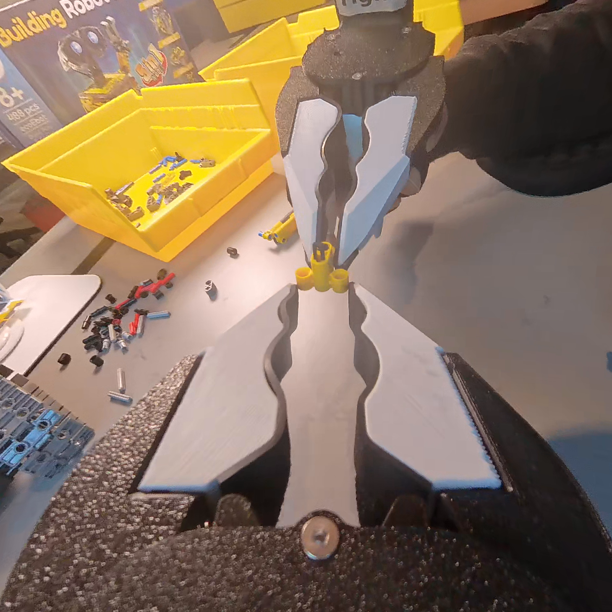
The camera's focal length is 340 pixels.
(1) Tell me how far into the scene the spot at (x=469, y=121) sits, measured from the camera.
Solution: About 26.4 centimetres
(2) Let me know the depth of the spot at (x=411, y=33).
Solution: About 19.5 centimetres
(3) Can you measure the spot at (x=411, y=33) to the spot at (x=363, y=326)?
Solution: About 18.7 centimetres
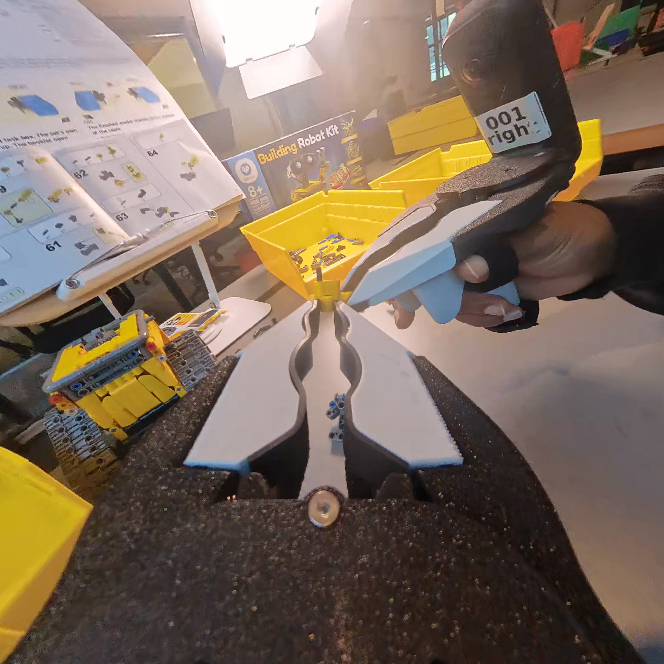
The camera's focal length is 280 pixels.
(4) Tell me how far into the scene the spot at (x=494, y=442) sits, measured from the camera.
Solution: About 6.8 centimetres
(5) Let me know the depth of the spot at (x=163, y=15).
Solution: About 232.7 centimetres
(6) Can you measure the spot at (x=38, y=32) to the spot at (x=163, y=15)?
Solution: About 319.3 centimetres
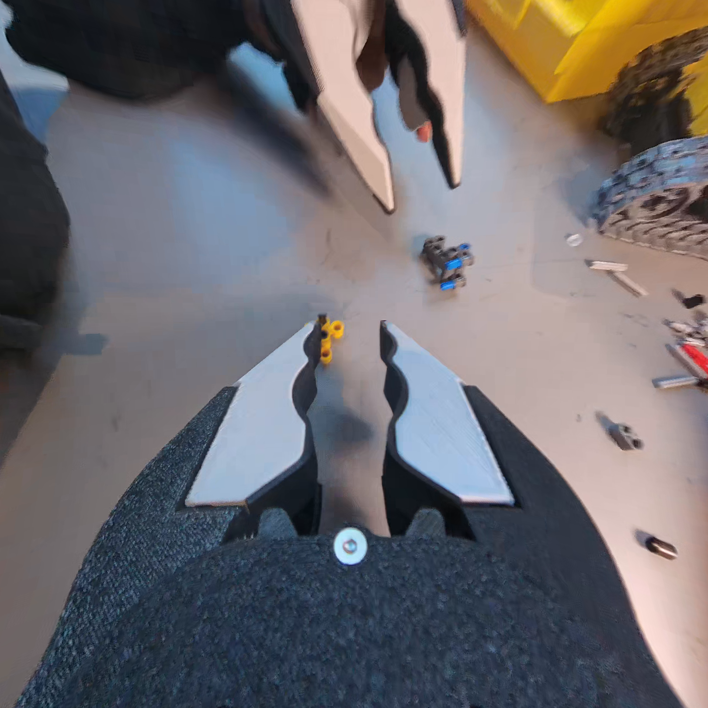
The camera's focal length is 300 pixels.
(7) Tell me how far into the scene the spot at (x=256, y=6) sits, measured from the camera.
Solution: About 19.1 centimetres
(8) Let me know the depth of the spot at (x=90, y=174).
Solution: About 21.3 centimetres
(9) Can you measure the spot at (x=8, y=108) to the spot at (x=597, y=661)?
Solution: About 32.6 centimetres
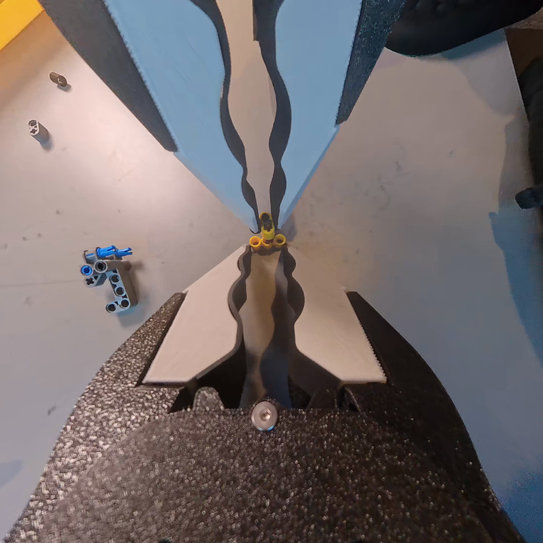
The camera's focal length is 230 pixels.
(10) Tell me how far into the scene the spot at (x=57, y=335) sits, measured from the camera.
Solution: About 14.2 centimetres
(11) Let me know the depth of the spot at (x=47, y=55).
Solution: About 20.0 centimetres
(12) Can you measure the spot at (x=47, y=55) to the spot at (x=161, y=126)?
Solution: About 24.7 centimetres
